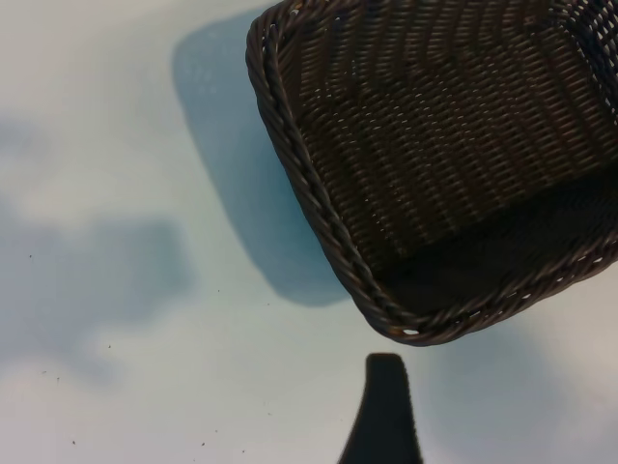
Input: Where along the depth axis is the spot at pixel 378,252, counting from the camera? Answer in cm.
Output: It's 34.6 cm away.
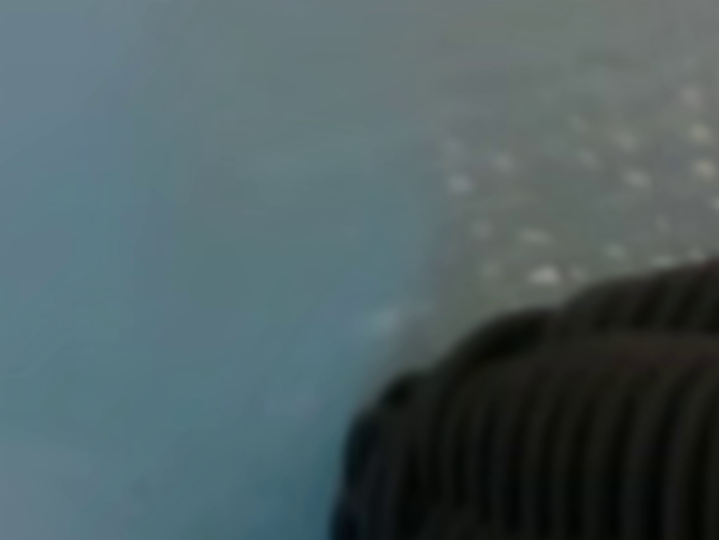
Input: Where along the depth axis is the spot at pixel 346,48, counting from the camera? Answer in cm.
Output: It's 13.4 cm away.
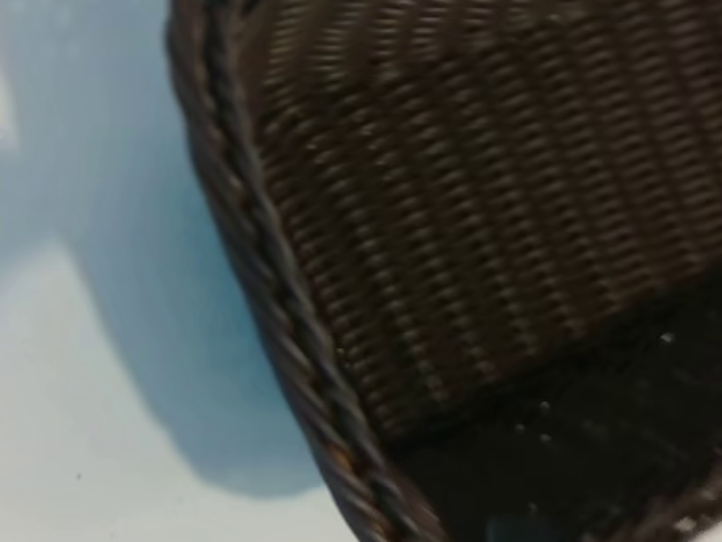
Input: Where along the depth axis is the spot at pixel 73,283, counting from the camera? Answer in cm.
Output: It's 28.7 cm away.
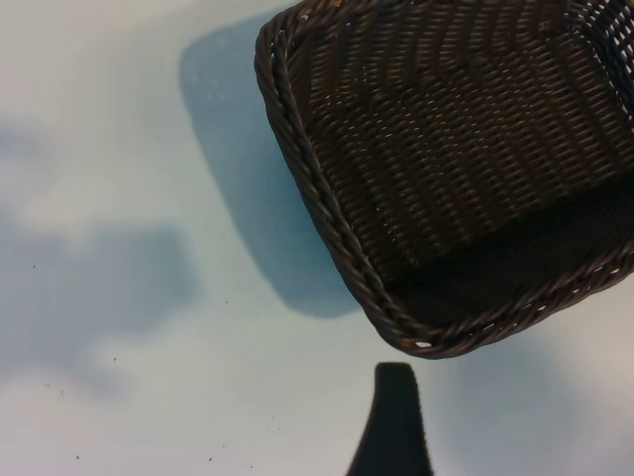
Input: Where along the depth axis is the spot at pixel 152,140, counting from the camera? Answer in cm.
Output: It's 34.9 cm away.
